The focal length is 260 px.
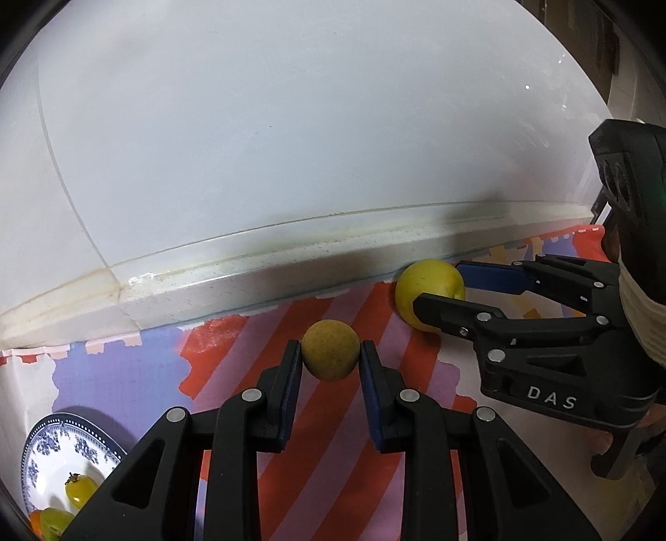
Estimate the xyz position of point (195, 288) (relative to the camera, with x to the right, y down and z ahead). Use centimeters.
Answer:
(-8.3, 0.3, 14.2)

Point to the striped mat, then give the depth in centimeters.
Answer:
[316, 420], 13.2 centimeters

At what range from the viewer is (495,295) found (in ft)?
0.639

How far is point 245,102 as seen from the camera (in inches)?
3.49

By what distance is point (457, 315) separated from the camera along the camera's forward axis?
0.118 meters

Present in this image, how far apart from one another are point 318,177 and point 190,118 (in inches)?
2.98

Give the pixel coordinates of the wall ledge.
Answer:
(258, 279)

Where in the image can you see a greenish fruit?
[56, 522]

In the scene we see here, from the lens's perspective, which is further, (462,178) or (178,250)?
(462,178)

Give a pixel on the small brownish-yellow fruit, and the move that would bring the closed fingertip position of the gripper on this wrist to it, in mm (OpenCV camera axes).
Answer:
[330,350], offset (0, -6, -24)

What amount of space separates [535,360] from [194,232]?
0.573ft

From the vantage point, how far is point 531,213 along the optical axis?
218mm

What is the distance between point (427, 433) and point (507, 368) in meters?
0.038

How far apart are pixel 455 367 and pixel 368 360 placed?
93mm

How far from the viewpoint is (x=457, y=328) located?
11.4 cm

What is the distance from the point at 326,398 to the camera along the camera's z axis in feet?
0.462

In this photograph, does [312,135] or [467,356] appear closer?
[312,135]

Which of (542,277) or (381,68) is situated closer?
(381,68)

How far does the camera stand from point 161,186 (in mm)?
103

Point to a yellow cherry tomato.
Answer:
(80, 490)

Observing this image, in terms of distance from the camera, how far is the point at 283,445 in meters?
0.066

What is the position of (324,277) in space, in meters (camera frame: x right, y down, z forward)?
(-0.004, -0.004, 0.172)
